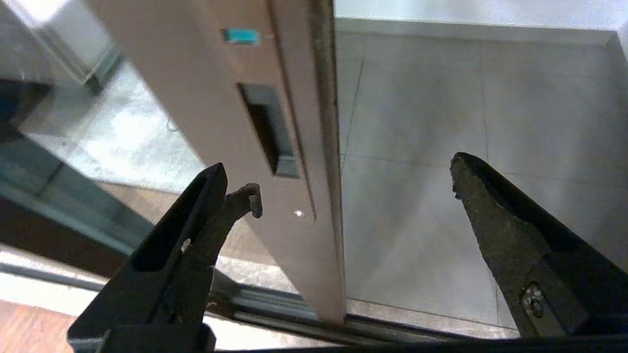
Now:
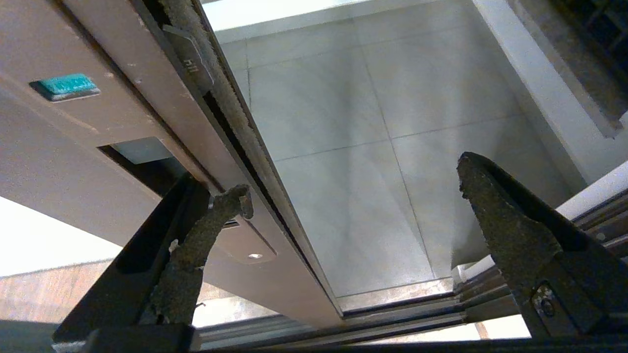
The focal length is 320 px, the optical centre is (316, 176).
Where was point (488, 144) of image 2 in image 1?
[597, 210]
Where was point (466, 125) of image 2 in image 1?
[576, 181]
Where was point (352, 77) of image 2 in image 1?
[464, 98]
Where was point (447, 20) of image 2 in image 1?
[585, 68]
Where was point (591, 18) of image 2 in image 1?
out of view
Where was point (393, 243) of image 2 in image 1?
[463, 274]
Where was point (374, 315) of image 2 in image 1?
[426, 338]
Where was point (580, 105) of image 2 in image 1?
out of view
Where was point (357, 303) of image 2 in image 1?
[412, 320]
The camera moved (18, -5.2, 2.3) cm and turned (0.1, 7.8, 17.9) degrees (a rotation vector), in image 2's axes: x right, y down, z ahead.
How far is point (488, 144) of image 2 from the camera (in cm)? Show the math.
Same point in image 1: (597, 210)
Lens distortion: small
Corrected for the turn = (597, 210) rotated by (-0.1, -7.8, -17.9) degrees = (526, 134)
Parallax in x = 526 − 488 = 38 px
Pixels from centre = 526 − 316 = 210 px
Depth = (focal length × move right − pixels from centre × move ahead) ÷ parallax = (320 × 18 − 210 × 2.3) ÷ 38 = (5760 − 483) ÷ 38 = 5277 ÷ 38 = 138.9 cm
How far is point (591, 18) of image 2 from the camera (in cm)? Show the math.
Same point in image 1: out of view, so can't triangulate
Depth by eye ≈ 113.7 cm
